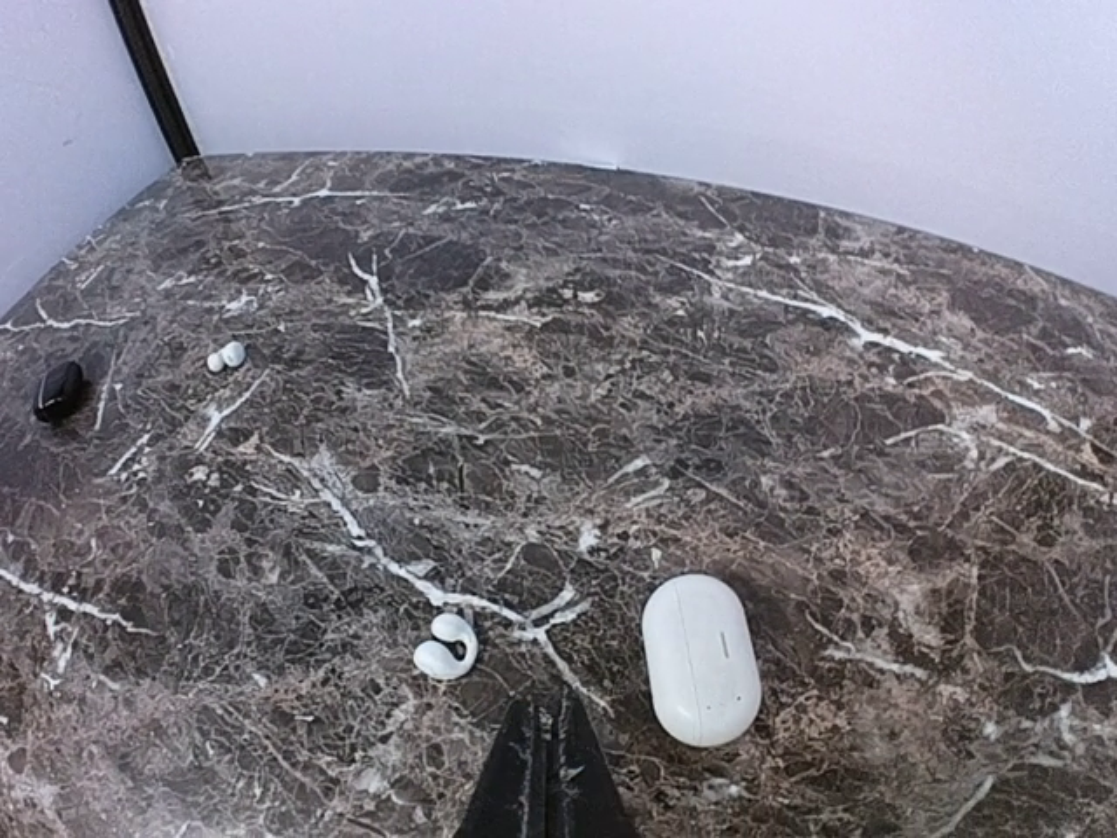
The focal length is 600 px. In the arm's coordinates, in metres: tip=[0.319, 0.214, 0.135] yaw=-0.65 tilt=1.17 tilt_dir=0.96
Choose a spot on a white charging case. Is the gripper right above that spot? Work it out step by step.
White charging case: pixel (704, 676)
Going straight down, the gripper lands at: (576, 792)
Error right in the image ~ 0.046 m
Error up in the image ~ 0.037 m
Image right, in the arm's axes = (cos(yaw), sin(yaw)) = (cos(-0.65), sin(-0.65)) = (0.796, -0.605)
Image up, in the arm's axes = (-sin(yaw), cos(yaw)) = (0.605, 0.796)
Move = error right * image right + error up * image up = 0.046 * (0.796, -0.605) + 0.037 * (0.605, 0.796) = (0.059, 0.002) m
New position = tip + move = (0.319, 0.214) + (0.059, 0.002) = (0.378, 0.216) m
Distance to move = sqrt(0.059**2 + 0.002**2) = 0.059 m
Lined up (within 0.02 m)? 0.059 >= 0.02, so no
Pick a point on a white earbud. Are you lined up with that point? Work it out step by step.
White earbud: pixel (437, 662)
Going straight down, the gripper lands at: (576, 792)
Error right in the image ~ -0.052 m
Error up in the image ~ 0.050 m
Image right, in the arm's axes = (cos(yaw), sin(yaw)) = (cos(-0.65), sin(-0.65)) = (0.796, -0.605)
Image up, in the arm's axes = (-sin(yaw), cos(yaw)) = (0.605, 0.796)
Move = error right * image right + error up * image up = -0.052 * (0.796, -0.605) + 0.050 * (0.605, 0.796) = (-0.011, 0.071) m
New position = tip + move = (0.319, 0.214) + (-0.011, 0.071) = (0.308, 0.285) m
Distance to move = sqrt((-0.011)**2 + 0.071**2) = 0.072 m
Lined up (within 0.02 m)? 0.072 >= 0.02, so no
